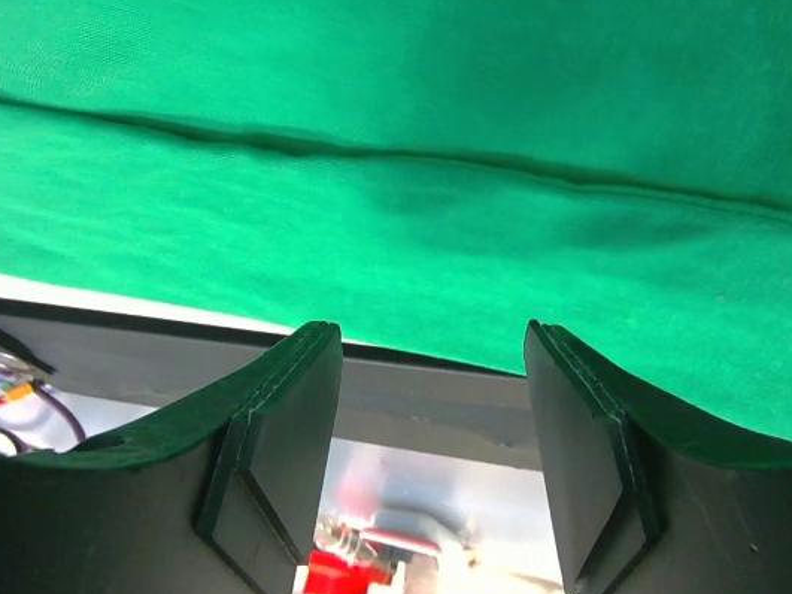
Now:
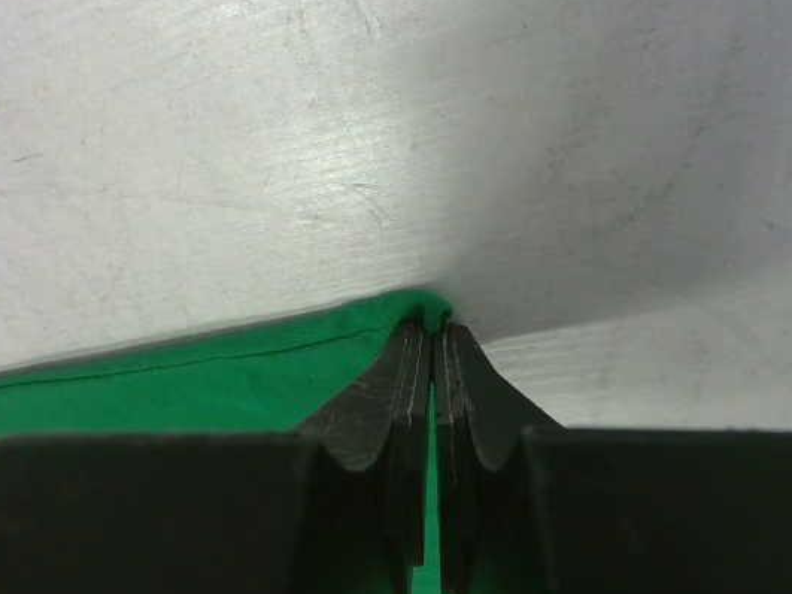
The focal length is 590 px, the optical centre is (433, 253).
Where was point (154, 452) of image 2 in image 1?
on the gripper
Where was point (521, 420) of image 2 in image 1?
on the gripper
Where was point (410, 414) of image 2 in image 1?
on the gripper
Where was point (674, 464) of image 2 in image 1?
on the gripper
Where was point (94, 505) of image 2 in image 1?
on the gripper
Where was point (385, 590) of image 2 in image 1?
on the gripper
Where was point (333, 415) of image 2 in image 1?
on the gripper
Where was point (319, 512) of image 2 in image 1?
on the gripper
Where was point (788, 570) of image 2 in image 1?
on the gripper
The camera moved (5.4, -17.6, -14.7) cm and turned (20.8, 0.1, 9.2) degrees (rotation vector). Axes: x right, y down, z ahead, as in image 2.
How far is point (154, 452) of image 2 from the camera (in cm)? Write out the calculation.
In image 1: it moves with the camera, so can't triangulate
Depth ≈ 3.2 cm
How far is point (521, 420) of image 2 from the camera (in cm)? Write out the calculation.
In image 1: it moves with the camera, so can't triangulate
Depth ≈ 8.3 cm
